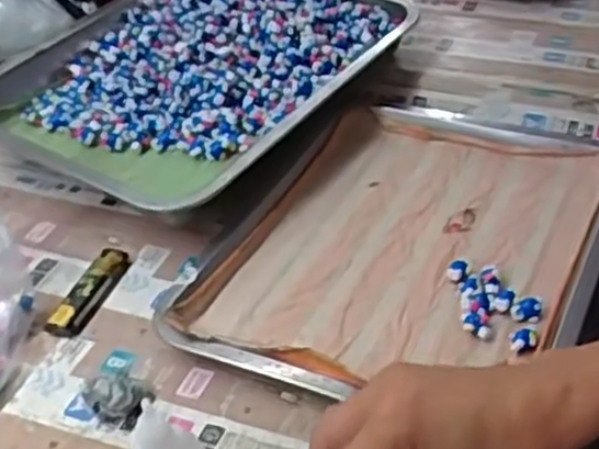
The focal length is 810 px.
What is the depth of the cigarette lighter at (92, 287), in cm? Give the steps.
Endpoints: (122, 250), (55, 336)
Real size ≈ 7.6 cm
Size in pixels = √((122 − 55)² + (336 − 250)²) = 109 px
Depth = focal length × real size ÷ size in pixels = 810 × 7.6 ÷ 109 = 56.5 cm
